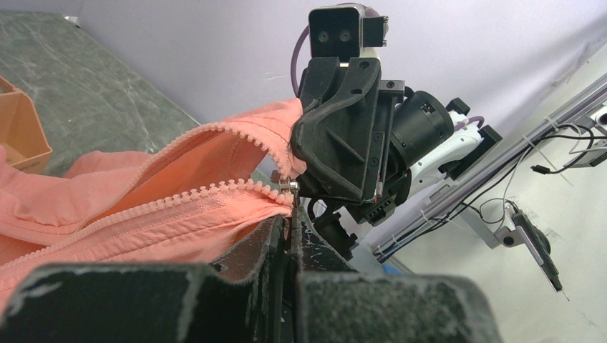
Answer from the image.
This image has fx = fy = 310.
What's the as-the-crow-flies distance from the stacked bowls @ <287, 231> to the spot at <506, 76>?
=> no stacked bowls in this image
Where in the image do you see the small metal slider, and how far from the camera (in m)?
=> <288, 186>, 0.137 metres
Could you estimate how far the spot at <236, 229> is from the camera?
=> about 0.122 metres
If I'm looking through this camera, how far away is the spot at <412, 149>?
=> about 0.289 metres
